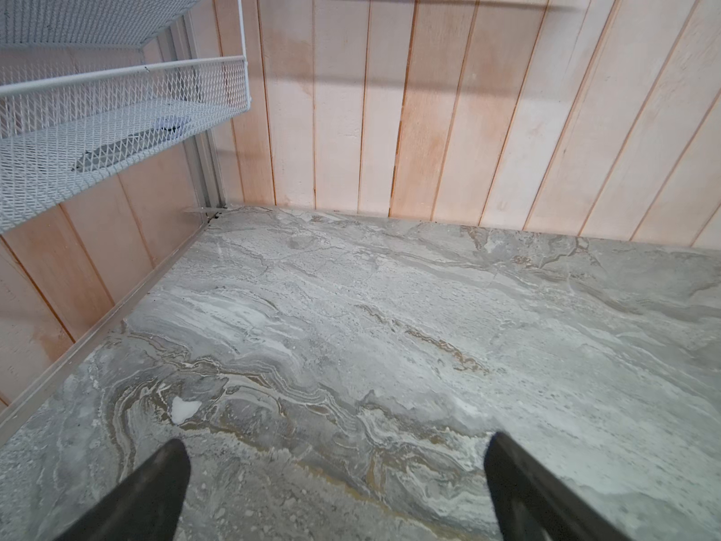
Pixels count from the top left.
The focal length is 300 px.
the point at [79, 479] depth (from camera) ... 6.4 inches.
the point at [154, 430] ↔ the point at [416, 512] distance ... 6.8 inches.
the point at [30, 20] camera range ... 7.6 inches.
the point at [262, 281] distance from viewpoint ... 12.4 inches.
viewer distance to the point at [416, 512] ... 6.7 inches.
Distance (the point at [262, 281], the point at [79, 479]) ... 7.7 inches.
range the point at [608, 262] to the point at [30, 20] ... 22.5 inches.
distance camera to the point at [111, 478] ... 6.5 inches.
